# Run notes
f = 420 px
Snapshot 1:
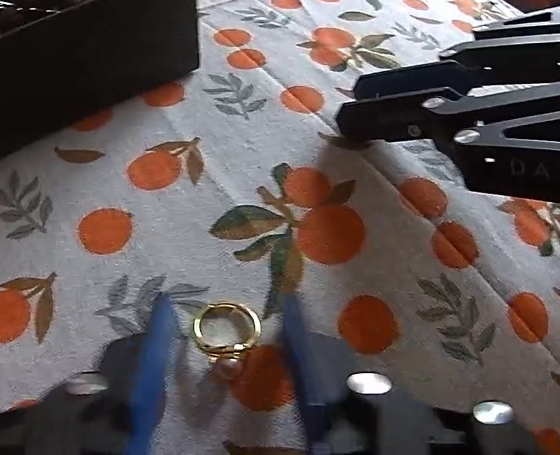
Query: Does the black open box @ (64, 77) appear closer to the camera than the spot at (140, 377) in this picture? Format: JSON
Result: {"answer": false}
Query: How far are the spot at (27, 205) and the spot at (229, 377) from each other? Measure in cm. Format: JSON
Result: {"answer_cm": 10.3}
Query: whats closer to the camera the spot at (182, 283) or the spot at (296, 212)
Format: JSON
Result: {"answer": "spot at (182, 283)"}
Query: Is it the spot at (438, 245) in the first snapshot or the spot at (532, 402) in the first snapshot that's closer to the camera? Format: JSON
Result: {"answer": "spot at (532, 402) in the first snapshot"}
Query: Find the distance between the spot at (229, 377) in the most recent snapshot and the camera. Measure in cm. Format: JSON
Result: {"answer_cm": 11.9}
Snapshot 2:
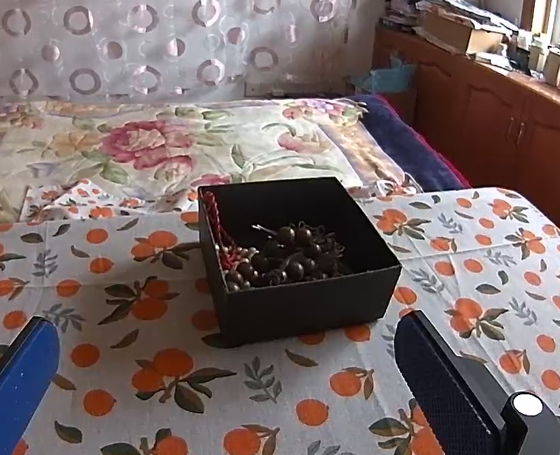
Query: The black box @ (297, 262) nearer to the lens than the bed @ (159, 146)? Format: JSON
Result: {"answer": true}
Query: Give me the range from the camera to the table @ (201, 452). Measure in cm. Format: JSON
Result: {"answer_cm": 22.0}
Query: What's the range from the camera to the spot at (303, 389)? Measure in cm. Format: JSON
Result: {"answer_cm": 26.5}
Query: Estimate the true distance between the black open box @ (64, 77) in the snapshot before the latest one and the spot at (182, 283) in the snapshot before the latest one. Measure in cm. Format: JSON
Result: {"answer_cm": 10.0}
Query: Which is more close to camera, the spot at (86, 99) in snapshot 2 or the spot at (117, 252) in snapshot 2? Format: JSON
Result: {"answer": "spot at (117, 252) in snapshot 2"}
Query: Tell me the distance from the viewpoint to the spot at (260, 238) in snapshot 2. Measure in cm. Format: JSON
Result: {"answer_cm": 38.3}
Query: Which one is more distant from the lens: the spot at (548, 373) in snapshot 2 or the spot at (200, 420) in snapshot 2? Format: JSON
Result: {"answer": "spot at (548, 373) in snapshot 2"}
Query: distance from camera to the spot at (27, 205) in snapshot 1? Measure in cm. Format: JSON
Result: {"answer_cm": 14.5}
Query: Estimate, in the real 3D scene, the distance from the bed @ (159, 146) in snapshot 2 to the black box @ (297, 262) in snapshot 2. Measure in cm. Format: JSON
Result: {"answer_cm": 91.5}
